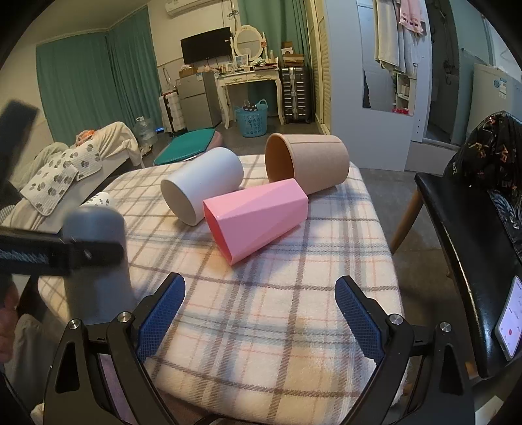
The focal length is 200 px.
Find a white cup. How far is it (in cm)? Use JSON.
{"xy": [202, 183], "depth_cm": 22.2}
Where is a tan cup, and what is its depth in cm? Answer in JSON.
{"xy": [307, 167], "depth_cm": 21.0}
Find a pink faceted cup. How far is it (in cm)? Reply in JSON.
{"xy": [258, 219], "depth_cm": 17.5}
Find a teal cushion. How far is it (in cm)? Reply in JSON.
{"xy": [186, 147], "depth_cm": 62.6}
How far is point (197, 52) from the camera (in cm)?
195.5
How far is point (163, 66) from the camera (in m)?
2.167
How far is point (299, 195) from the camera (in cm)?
19.6
